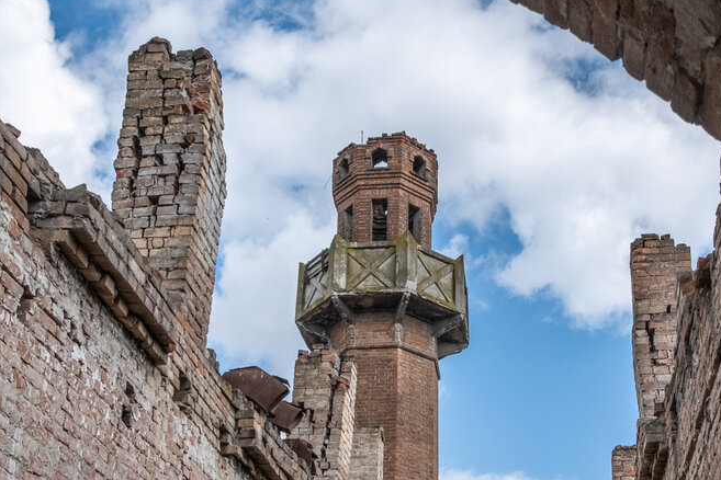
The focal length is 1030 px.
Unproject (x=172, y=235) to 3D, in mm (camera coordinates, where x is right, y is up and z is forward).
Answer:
(-1377, 30, 7682)

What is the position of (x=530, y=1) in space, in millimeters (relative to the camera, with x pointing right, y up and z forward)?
(511, 714, 3123)

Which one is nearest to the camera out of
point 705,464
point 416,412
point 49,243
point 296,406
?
point 49,243

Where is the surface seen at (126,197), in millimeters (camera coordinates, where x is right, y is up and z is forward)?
(-1774, 314, 7978)

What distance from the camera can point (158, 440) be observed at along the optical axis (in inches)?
262

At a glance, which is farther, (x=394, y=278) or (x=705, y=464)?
(x=394, y=278)

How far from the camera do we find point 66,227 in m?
5.45

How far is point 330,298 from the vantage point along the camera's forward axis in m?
28.0

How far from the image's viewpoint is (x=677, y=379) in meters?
7.50

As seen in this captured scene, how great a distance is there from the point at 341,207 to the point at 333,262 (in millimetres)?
3405

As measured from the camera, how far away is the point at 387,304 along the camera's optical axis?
92.7ft

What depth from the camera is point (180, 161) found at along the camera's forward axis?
799 cm

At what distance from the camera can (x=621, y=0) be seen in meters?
2.82

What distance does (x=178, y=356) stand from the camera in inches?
276

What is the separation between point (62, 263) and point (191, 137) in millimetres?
2623

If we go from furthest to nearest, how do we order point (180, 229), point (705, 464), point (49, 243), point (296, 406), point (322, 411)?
point (322, 411) > point (296, 406) > point (180, 229) > point (705, 464) > point (49, 243)

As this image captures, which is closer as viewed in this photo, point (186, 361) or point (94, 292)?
point (94, 292)

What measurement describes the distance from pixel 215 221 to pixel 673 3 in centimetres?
590

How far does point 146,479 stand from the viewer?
6.42m

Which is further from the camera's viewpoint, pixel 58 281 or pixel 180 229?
pixel 180 229

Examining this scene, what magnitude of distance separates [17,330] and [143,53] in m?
3.93

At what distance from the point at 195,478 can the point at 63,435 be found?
194cm

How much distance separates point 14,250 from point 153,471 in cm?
200
